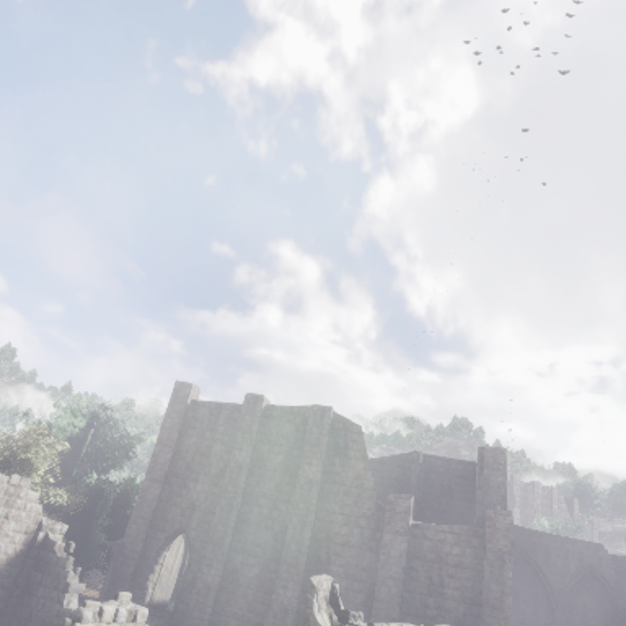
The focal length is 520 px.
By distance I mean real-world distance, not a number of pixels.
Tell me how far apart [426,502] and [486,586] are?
1127cm

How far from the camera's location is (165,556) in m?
30.7

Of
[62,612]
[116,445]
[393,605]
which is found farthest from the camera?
[116,445]

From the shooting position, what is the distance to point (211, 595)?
28.6 m

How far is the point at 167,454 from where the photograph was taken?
3254 centimetres

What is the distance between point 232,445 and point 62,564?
10.7 metres

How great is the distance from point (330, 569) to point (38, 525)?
14.1 metres

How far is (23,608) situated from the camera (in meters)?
23.5

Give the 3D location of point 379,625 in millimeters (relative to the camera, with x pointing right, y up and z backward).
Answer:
(2285, -10504, -18757)

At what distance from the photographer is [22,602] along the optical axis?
23712 millimetres

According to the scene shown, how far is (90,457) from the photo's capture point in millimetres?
41647

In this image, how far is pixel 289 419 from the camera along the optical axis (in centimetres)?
3197

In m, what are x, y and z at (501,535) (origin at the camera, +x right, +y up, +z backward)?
(9.29, -10.86, -26.55)

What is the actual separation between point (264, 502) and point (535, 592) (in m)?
18.2

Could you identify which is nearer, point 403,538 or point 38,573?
point 38,573

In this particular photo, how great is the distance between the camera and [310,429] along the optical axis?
1222 inches

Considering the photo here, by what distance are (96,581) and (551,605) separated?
111 feet

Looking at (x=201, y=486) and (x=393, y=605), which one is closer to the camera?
(x=393, y=605)

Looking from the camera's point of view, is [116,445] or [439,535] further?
[116,445]

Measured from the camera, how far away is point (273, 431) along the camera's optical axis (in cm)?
3192

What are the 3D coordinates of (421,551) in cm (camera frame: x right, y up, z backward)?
(553, -1198, -2750)

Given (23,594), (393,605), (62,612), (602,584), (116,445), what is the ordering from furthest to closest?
(116,445) > (602,584) > (393,605) > (23,594) > (62,612)

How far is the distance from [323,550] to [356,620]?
11270mm
